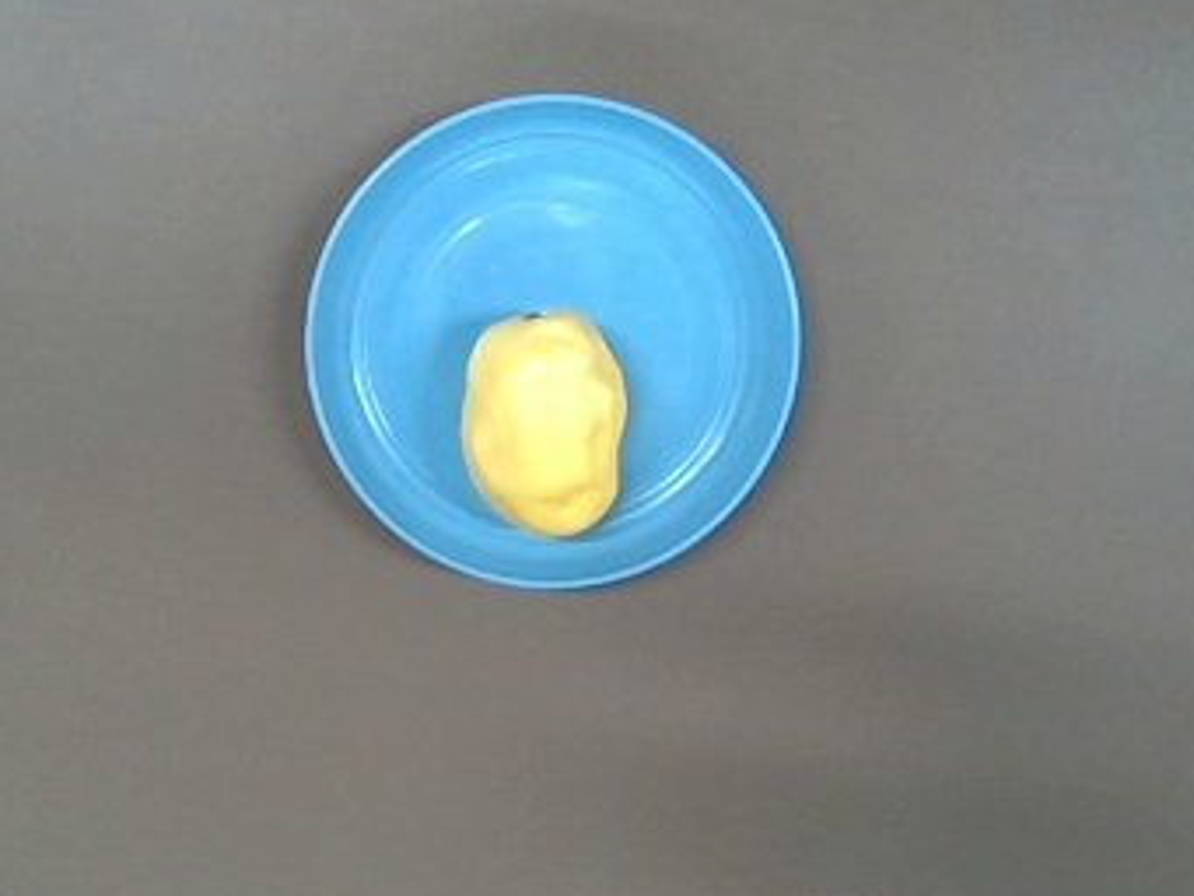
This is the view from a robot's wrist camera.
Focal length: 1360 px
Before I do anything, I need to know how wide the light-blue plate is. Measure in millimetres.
198
